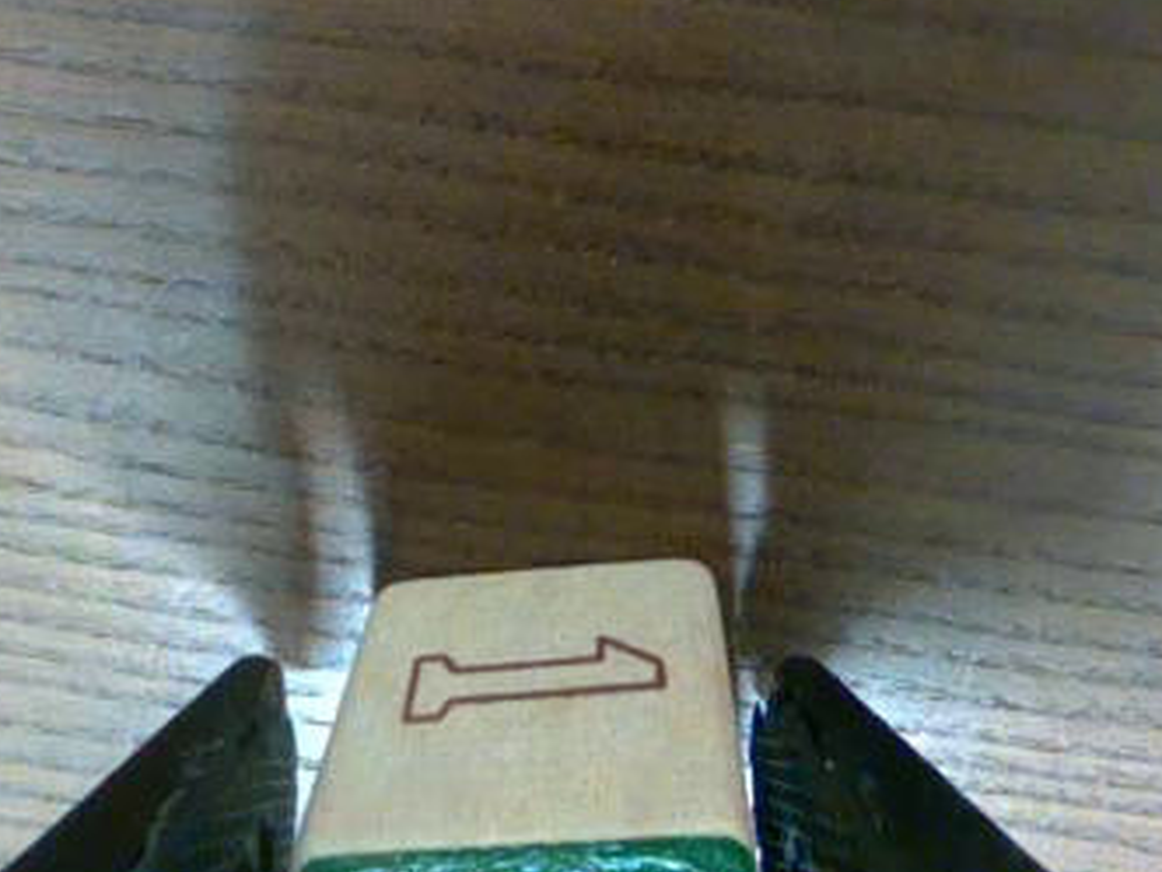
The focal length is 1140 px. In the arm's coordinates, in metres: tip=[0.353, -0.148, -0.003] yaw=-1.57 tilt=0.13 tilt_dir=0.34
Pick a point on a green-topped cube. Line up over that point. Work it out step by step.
Green-topped cube: at (523, 723)
Going straight down, the gripper lands at: (500, 725)
Offset right in the picture ≈ 0.002 m
Offset up in the picture ≈ 0.009 m
Picture right, in the arm's axes = (cos(yaw), sin(yaw)) = (cos(-1.57), sin(-1.57)) = (0.001, -1.000)
Picture up, in the arm's axes = (-sin(yaw), cos(yaw)) = (1.000, 0.001)
Move = offset right · picture right + offset up · picture up = 0.002 · (0.001, -1.000) + 0.009 · (1.000, 0.001) = (0.009, -0.002) m
Target = tip + move = (0.353, -0.148) + (0.009, -0.002) = (0.362, -0.150) m
Length of the move = √(0.009² + (-0.002)²) = 0.009 m
Already lined up (within 0.02 m)? 0.009 < 0.02, so yes
